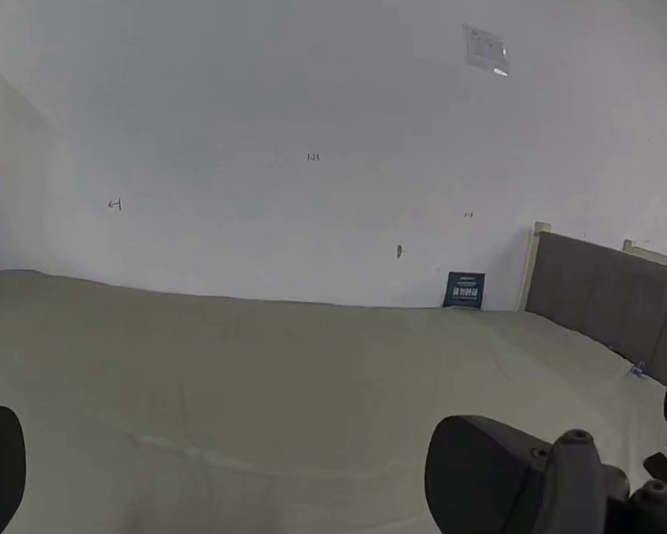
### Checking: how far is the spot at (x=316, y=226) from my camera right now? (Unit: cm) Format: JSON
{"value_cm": 117.8}

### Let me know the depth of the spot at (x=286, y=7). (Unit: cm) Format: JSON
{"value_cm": 98.3}

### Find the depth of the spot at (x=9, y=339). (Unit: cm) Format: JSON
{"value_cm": 52.0}

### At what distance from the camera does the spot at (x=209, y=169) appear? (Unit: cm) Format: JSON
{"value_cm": 105.1}

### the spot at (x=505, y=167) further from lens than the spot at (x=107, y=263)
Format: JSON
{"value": true}

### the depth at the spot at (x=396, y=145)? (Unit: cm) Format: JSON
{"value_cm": 118.4}

